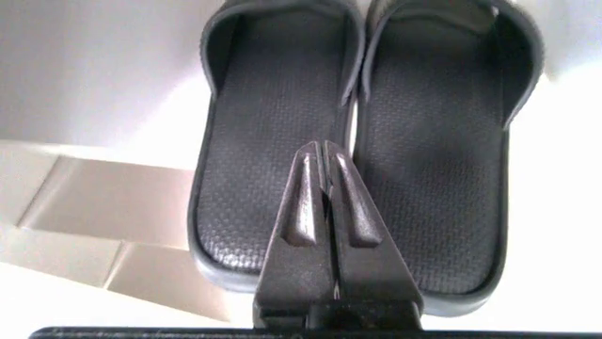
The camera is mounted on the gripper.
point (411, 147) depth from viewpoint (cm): 18
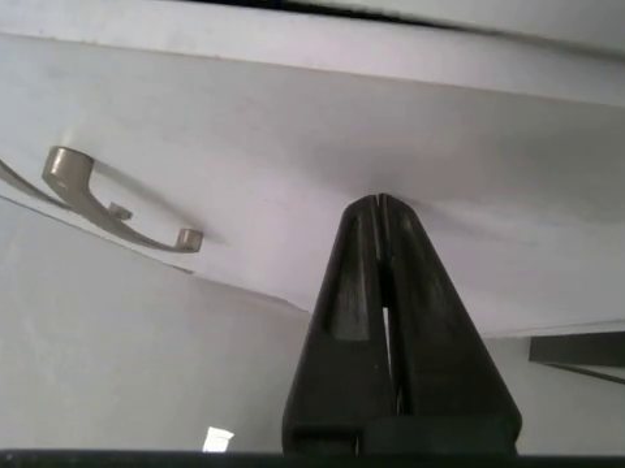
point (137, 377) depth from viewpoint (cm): 93
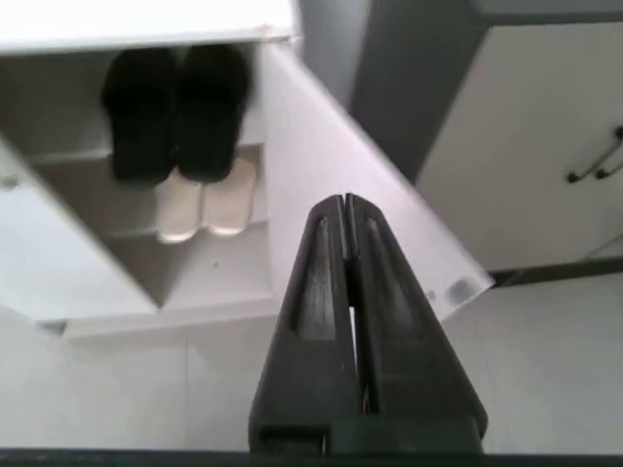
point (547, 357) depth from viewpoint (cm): 111
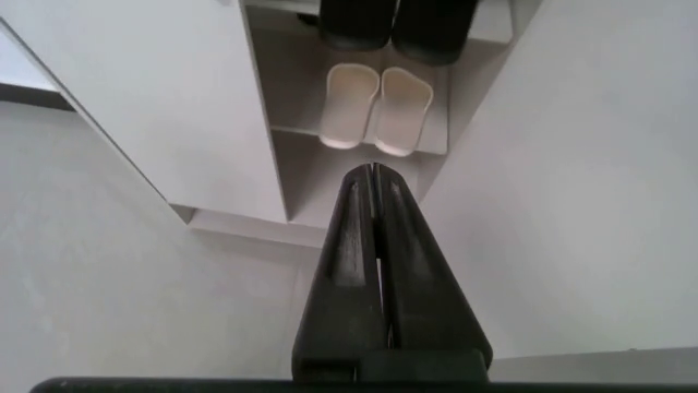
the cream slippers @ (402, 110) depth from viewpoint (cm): 63
